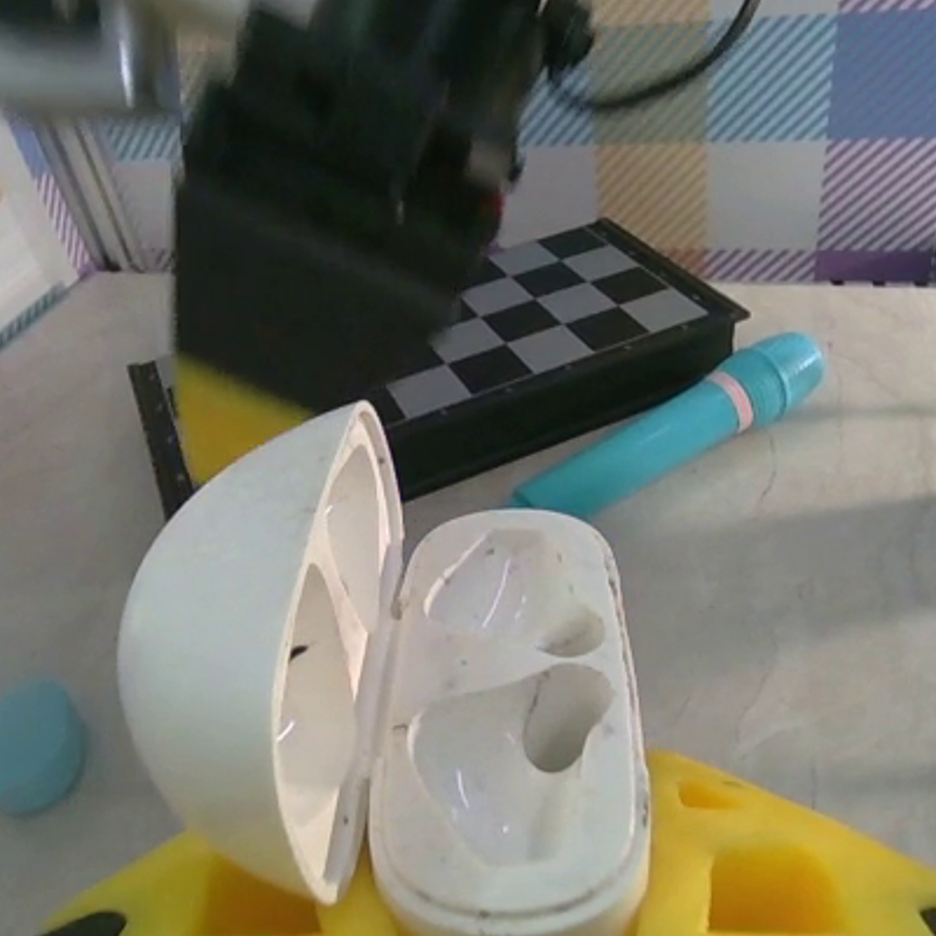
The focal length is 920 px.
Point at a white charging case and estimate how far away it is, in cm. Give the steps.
Location: (326, 698)
Edge pixels: (185, 507), (644, 888)
Size in the image = √((644 - 185)² + (888 - 507)²) = 597 px
Real size ≈ 4.3 cm
Depth = focal length · real size / size in the image = 920 · 4.3 / 597 = 6.6 cm
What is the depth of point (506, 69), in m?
0.209
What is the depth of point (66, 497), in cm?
56.2
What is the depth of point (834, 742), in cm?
37.2
